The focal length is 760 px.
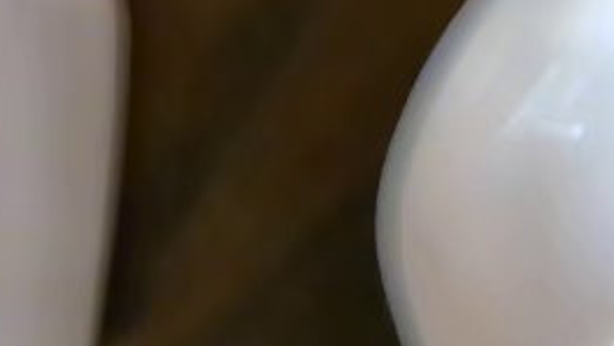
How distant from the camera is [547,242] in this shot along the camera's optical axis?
77mm

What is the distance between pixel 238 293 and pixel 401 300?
2.1cm

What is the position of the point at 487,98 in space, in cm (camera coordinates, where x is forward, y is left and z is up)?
(7.6, -1.8, 0.8)

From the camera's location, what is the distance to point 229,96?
0.088m

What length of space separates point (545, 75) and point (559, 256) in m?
0.019

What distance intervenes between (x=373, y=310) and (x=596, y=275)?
0.090 feet

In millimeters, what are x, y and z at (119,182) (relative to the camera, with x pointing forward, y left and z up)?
(94, 21, -1)

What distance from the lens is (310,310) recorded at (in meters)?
0.092

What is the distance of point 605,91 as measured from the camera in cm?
7.2

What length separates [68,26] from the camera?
89 millimetres

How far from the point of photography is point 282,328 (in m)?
0.094

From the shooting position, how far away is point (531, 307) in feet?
0.259

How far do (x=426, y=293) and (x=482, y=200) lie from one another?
0.012 meters

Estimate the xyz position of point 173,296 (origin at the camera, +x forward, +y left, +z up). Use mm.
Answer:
(96, 16, -15)

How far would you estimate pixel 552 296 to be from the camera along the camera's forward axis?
7.8cm

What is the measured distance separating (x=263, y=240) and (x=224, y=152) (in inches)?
0.44

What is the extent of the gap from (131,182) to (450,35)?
41 mm

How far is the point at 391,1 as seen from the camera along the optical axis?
8.2cm
